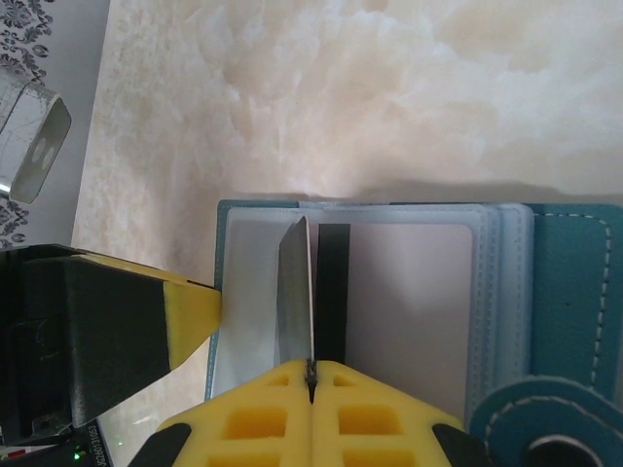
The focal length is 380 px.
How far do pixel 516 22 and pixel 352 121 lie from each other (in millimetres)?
55

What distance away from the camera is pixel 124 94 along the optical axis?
0.33 meters

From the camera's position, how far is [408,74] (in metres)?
0.12

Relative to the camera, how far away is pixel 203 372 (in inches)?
8.01

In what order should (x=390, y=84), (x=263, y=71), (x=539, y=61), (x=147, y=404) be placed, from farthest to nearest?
1. (x=147, y=404)
2. (x=263, y=71)
3. (x=390, y=84)
4. (x=539, y=61)

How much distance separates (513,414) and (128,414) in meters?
0.28

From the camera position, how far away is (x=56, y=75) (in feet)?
1.49

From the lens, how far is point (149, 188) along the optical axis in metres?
0.27

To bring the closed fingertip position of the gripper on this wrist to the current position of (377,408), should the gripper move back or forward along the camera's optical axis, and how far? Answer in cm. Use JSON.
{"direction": "back", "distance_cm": 2.4}

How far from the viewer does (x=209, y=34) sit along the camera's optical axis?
8.57 inches

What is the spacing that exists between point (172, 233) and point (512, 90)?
203 millimetres

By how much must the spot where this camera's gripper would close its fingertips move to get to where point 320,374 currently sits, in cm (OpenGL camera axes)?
(0.1, 0.6, 1.1)

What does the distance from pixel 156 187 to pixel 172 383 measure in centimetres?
13.0

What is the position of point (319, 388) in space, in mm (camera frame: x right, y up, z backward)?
(2, -30, -76)

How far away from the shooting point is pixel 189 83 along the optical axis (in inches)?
9.22

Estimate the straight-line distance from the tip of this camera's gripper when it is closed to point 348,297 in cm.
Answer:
3.8

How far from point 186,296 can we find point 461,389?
0.11m

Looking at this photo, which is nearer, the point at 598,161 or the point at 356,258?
the point at 598,161

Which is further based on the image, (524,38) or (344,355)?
(344,355)

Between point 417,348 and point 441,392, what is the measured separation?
0.042ft

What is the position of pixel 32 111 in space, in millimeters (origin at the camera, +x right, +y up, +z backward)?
(-95, 43, -129)

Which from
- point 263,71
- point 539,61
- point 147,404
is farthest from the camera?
point 147,404

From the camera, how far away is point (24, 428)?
130mm

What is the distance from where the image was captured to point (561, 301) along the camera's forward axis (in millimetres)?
83

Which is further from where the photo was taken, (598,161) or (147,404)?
(147,404)

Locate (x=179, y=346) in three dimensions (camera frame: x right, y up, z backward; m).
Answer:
(-0.052, -0.043, -0.151)

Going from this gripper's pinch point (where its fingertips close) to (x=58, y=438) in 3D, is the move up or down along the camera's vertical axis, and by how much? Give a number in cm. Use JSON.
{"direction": "down", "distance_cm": 13.6}
